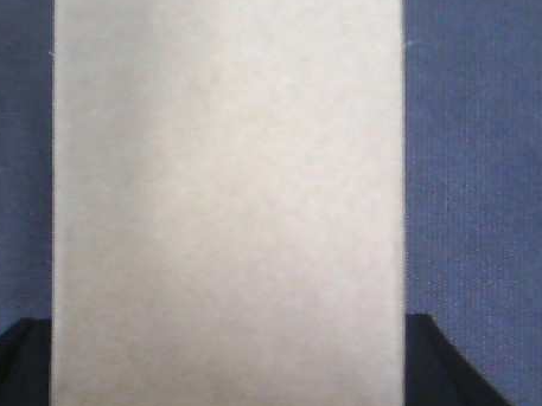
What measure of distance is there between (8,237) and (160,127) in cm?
22.0

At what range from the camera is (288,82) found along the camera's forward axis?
0.279 feet

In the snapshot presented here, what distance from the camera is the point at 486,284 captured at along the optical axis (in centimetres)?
29.2

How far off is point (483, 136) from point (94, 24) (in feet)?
0.814

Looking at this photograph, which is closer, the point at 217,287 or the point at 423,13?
the point at 217,287

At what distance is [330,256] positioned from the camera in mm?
83

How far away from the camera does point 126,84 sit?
84 millimetres

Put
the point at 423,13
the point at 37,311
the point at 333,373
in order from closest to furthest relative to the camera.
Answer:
the point at 333,373 < the point at 37,311 < the point at 423,13

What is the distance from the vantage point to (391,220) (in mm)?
84

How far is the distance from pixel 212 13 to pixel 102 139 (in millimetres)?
25

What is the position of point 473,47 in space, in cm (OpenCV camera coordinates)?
(9.9, -7.7, 29.9)

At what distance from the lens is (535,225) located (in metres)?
0.296

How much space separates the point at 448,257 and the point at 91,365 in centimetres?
23.8

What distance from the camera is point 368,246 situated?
8.3 cm

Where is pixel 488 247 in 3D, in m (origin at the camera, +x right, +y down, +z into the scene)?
(0.103, 0.021, 0.293)

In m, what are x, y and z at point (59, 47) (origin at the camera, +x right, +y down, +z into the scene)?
(-0.031, -0.023, 0.084)

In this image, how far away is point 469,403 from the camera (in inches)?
3.32

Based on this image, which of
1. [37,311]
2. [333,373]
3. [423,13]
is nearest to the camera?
[333,373]

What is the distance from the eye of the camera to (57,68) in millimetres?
82

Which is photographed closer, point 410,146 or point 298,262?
point 298,262

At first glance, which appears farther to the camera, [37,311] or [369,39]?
[37,311]

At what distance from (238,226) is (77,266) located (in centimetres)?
2.4

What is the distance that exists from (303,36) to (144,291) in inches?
1.71
